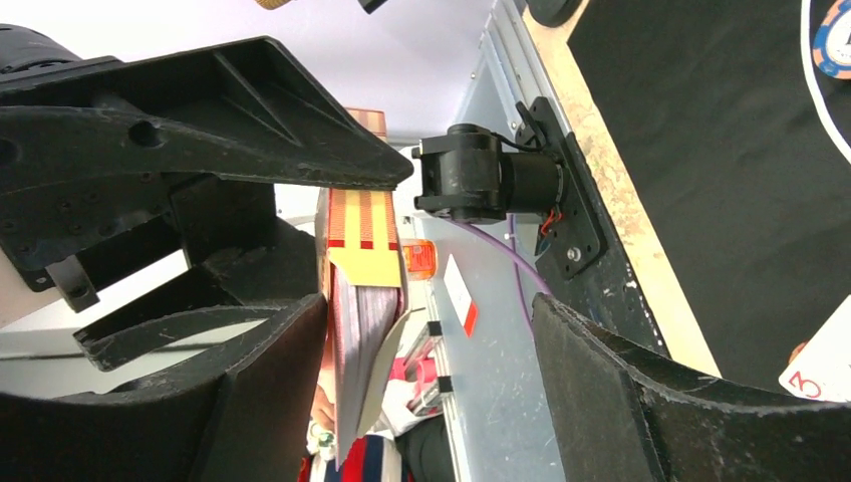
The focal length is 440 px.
**Question:** fingertips to the card @ <817, 374> under 120 mm?
a. Yes
b. No
**Answer:** b

